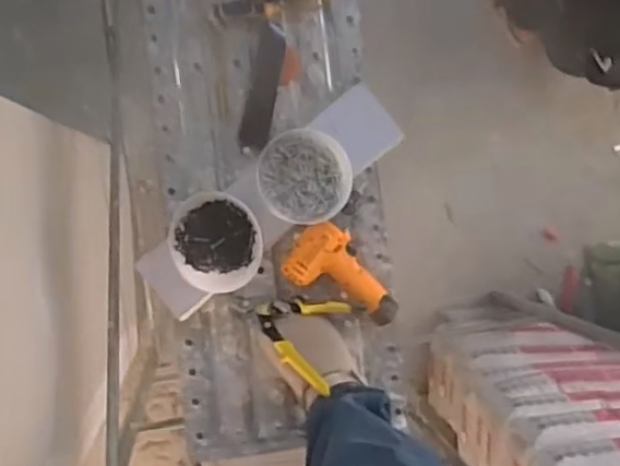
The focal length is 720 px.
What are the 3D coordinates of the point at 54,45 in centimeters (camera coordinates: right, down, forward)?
(-86.4, -63.2, 231.1)

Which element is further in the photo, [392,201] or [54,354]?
[392,201]

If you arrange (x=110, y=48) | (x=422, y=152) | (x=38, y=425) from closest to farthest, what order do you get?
(x=38, y=425) < (x=110, y=48) < (x=422, y=152)

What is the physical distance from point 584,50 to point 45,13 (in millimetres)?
1745

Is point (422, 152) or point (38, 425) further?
point (422, 152)

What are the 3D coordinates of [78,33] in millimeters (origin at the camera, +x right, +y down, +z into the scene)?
(-791, -680, 2340)

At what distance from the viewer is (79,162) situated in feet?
4.909

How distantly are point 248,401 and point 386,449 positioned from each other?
1.373ft

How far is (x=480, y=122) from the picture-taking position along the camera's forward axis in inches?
100.86

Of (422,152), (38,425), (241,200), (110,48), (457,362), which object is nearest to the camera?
(38,425)

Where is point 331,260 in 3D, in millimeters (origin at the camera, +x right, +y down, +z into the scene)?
(33, 44, 1207)

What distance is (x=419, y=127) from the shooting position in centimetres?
261.0

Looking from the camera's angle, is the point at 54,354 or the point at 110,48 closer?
the point at 54,354

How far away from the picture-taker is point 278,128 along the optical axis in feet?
3.989

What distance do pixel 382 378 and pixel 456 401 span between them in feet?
3.375

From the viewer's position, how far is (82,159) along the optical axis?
151.7 cm

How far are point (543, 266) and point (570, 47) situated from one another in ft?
2.462

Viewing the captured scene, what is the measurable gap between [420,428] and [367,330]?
0.294 m

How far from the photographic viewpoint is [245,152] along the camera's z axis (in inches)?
47.70

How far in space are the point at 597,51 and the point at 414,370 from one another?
48.49 inches

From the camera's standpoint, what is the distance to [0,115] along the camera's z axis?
0.875 meters

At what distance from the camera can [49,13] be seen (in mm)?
2282

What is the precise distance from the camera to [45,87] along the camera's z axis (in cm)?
232.7
